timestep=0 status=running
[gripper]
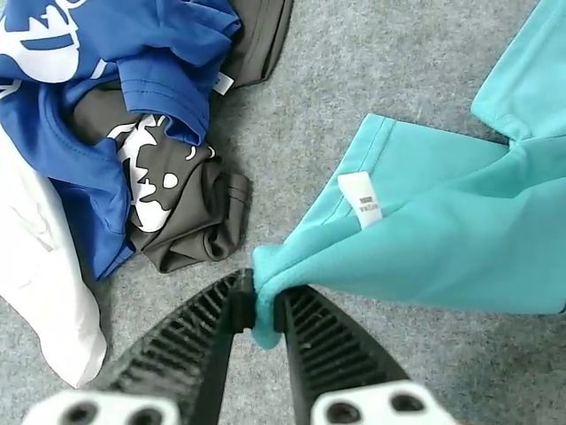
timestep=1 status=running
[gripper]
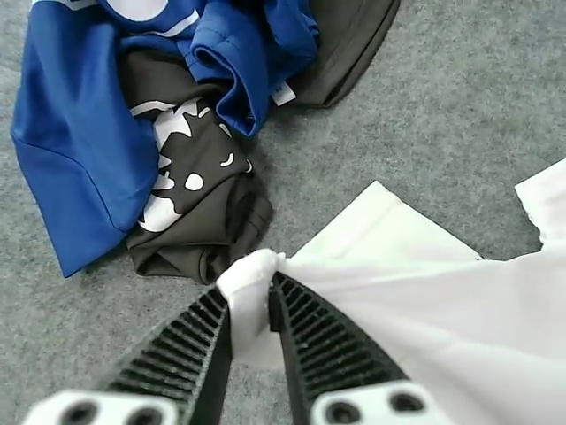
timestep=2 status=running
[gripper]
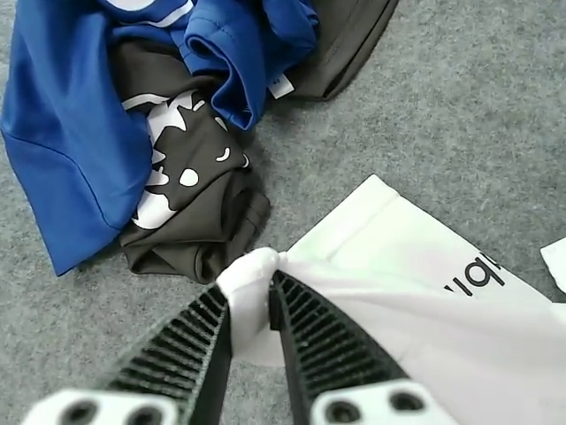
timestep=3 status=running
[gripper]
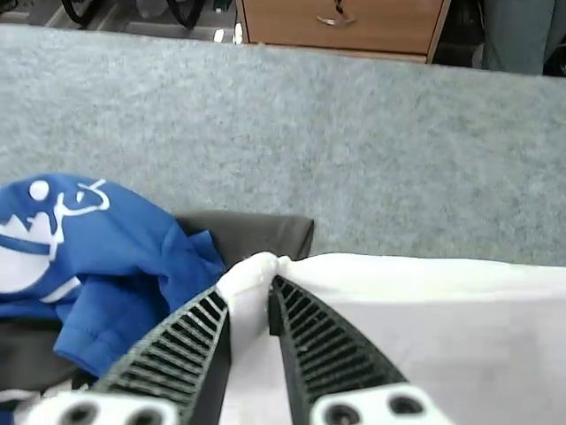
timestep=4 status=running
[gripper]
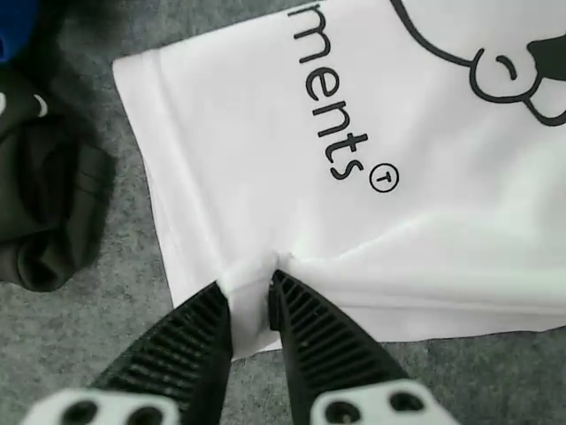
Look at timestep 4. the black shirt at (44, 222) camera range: 15.8 cm
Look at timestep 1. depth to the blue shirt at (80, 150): 24.6 cm
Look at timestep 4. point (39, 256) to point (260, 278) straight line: 9.9 cm
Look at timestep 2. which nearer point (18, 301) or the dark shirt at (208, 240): The dark shirt at (208, 240)
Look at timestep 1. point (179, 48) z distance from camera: 24.8 cm
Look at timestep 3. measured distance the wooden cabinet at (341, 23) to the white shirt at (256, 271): 105.2 cm
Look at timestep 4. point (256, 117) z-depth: 15.8 cm
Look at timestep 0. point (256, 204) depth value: 28.8 cm
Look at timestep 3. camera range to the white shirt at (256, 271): 12.8 cm
